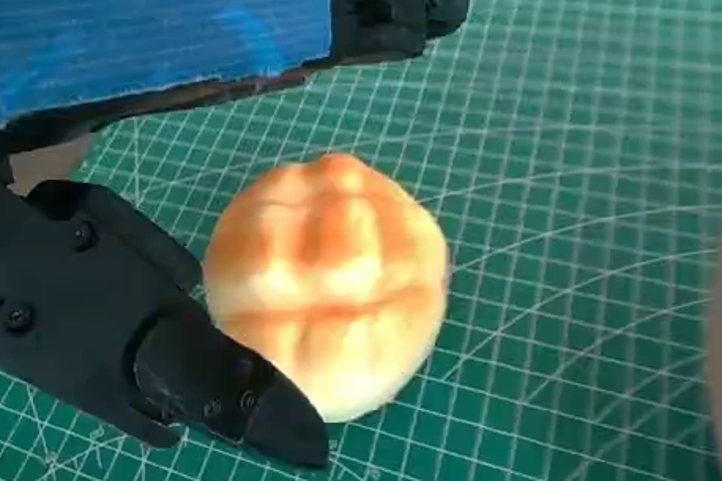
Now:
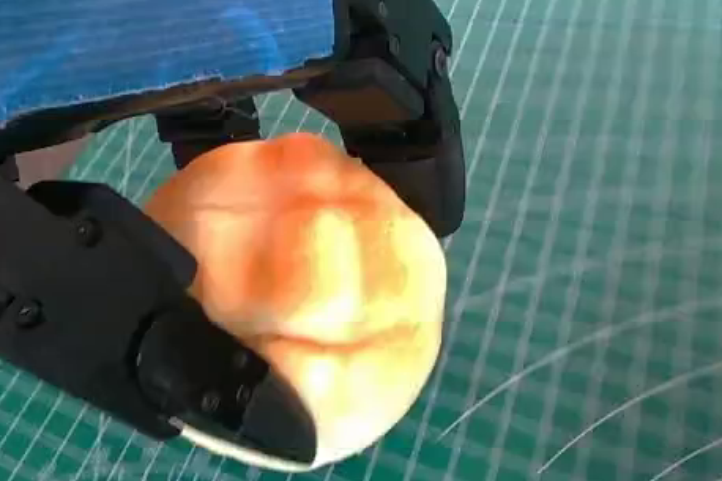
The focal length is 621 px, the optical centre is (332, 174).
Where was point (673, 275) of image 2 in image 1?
[625, 239]
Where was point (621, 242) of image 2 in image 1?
[583, 213]
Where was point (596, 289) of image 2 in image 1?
[563, 254]
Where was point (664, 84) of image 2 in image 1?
[614, 73]
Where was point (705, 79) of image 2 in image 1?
[648, 68]
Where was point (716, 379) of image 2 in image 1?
[661, 323]
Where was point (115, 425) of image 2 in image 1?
hidden
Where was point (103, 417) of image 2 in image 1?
hidden
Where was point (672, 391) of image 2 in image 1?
[626, 335]
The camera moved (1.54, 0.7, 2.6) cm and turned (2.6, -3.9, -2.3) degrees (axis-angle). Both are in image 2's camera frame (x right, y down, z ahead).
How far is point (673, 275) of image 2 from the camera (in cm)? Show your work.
Same point in image 1: (625, 239)
Lens distortion: small
Corrected for the turn = (625, 239) rotated by (-2.6, 3.9, 2.3) degrees = (677, 284)
Parallax in y = 284 − 275 = 9 px, too small to triangulate
Depth by eye ≈ 17.7 cm
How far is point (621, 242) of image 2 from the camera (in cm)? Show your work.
Same point in image 1: (583, 213)
Lens distortion: small
Corrected for the turn = (583, 213) rotated by (-2.6, 3.9, 2.3) degrees = (632, 254)
Parallax in y = 254 − 242 = 12 px
Pixels from centre = 254 − 174 = 80 px
Depth = (focal length × move down − pixels from centre × move ahead) / parallax = (621 × 0.7 − 80 × 2.6) / 12 = (434.7 − 208) / 12 = 226.7 / 12 = 18.9 cm
